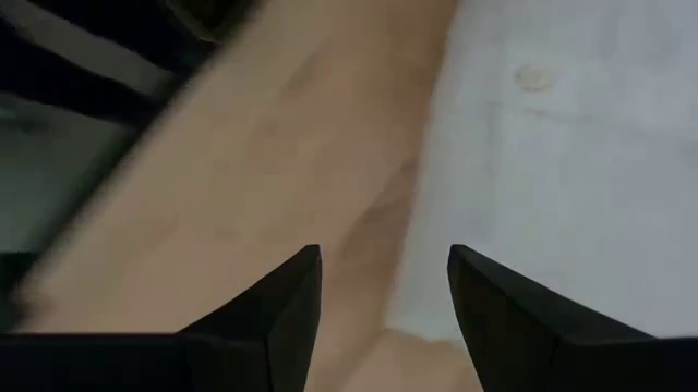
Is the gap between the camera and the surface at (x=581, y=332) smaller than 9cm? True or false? True.
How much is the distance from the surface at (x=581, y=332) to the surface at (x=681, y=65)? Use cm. 21.7cm.
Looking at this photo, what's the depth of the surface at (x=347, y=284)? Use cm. 20.5cm.
